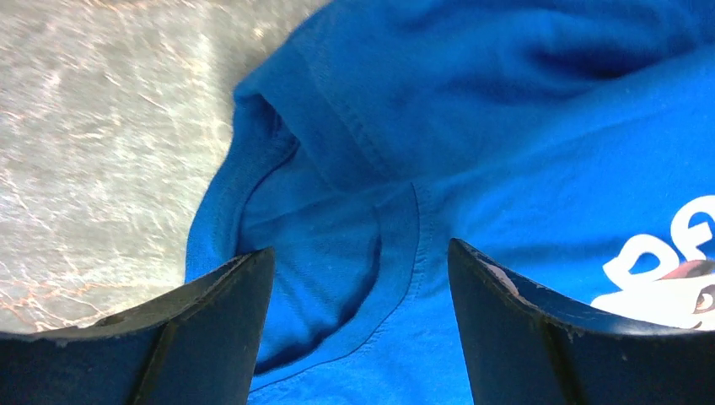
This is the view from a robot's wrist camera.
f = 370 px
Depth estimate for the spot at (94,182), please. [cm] about 13.3 cm
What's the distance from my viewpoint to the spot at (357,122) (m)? about 0.129 m
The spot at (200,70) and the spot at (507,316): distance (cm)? about 11.5 cm
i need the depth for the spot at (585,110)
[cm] about 13.0 cm
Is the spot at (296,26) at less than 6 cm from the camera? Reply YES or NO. NO
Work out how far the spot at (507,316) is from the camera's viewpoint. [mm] about 86 mm
